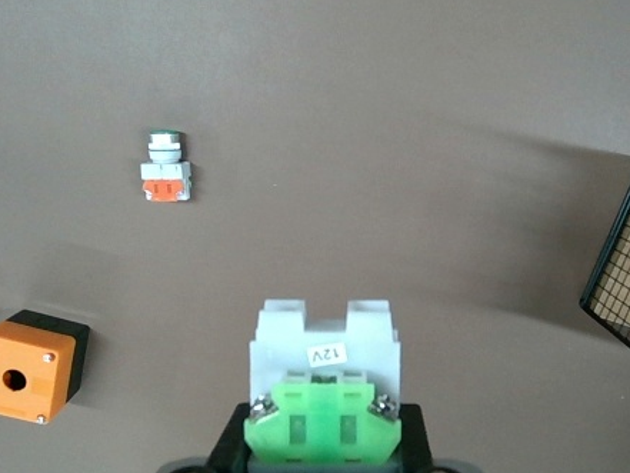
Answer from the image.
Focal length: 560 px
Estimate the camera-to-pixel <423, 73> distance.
About 19.7 inches from the camera.

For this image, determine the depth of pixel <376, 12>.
19.4 inches.

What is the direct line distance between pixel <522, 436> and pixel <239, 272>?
They're about 13.6 inches apart.

